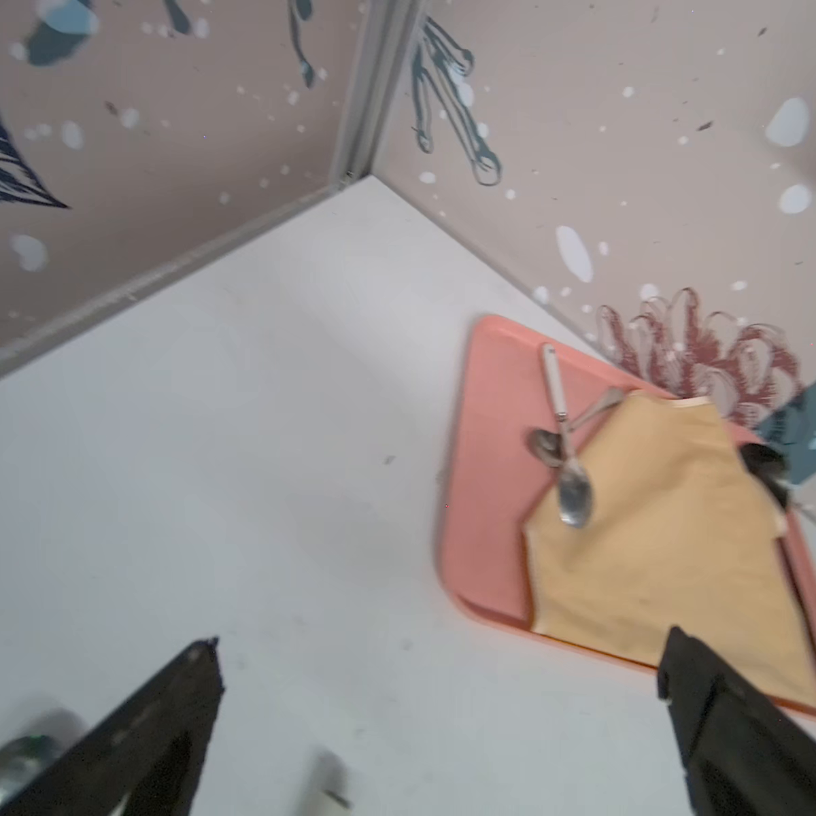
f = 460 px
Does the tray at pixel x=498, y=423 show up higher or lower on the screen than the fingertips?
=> Higher.
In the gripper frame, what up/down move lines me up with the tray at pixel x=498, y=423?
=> Down by 10.6 cm.
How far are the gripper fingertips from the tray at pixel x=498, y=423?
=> About 30.3 cm.
